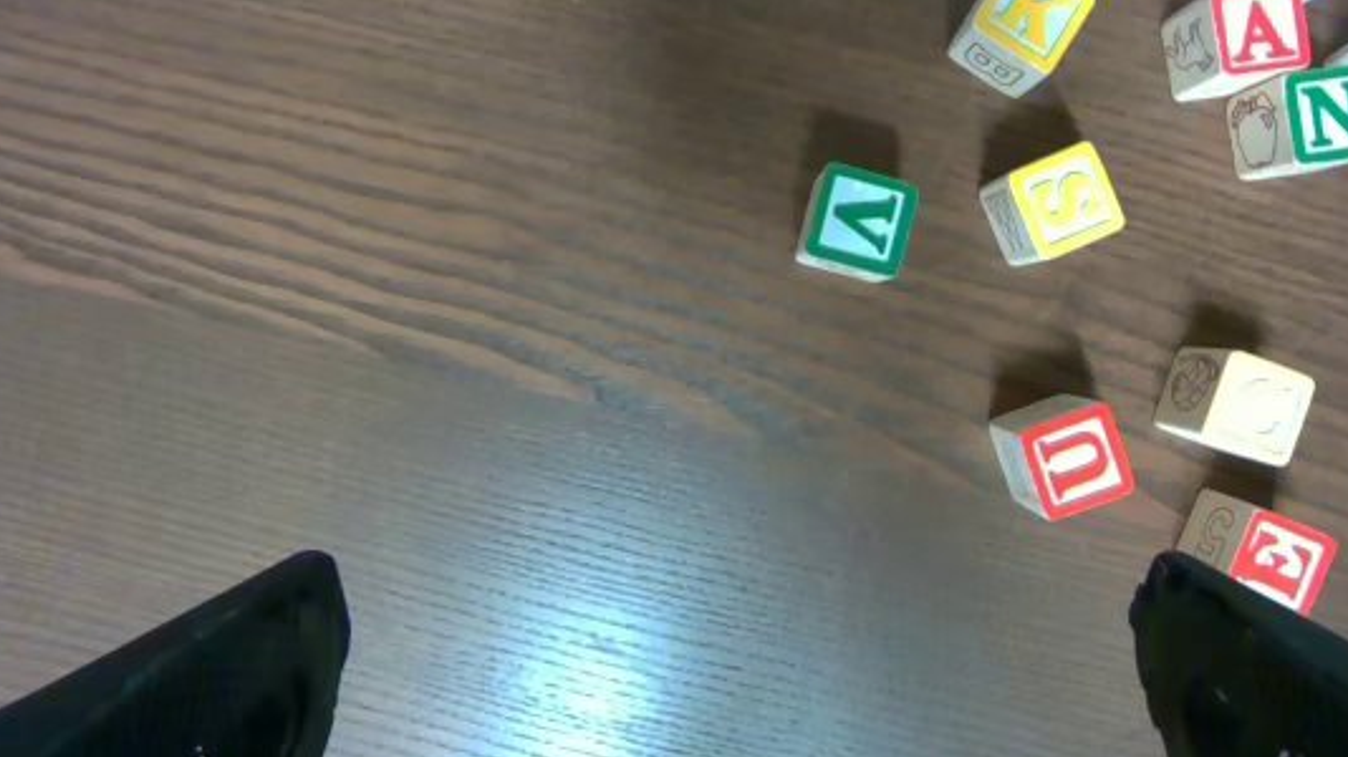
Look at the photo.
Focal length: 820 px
Q: Can the hand, opened 0.019 meters, get around the green-edged wooden cube at 864,205?
Options: No | Yes
A: No
Q: Q: distance between the green-edged wooden cube at 864,205 and the yellow block at 1033,11?
Options: 0.08 meters | 0.15 meters
A: 0.08 meters
